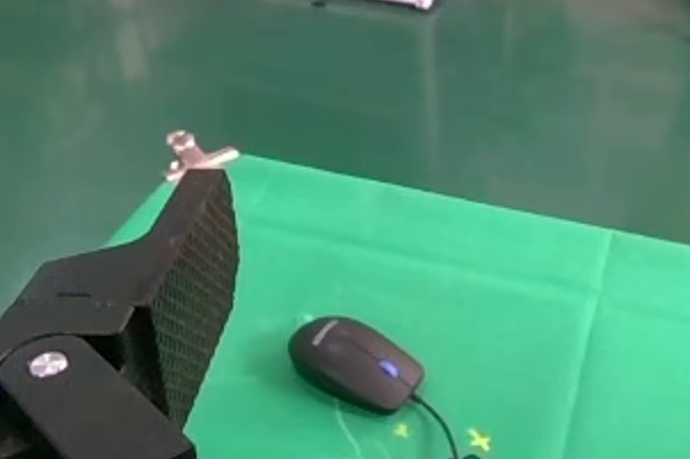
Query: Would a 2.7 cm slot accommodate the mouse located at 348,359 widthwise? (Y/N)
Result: N
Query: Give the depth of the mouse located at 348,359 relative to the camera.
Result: 72.4 cm
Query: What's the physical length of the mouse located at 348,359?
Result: 9.9 cm
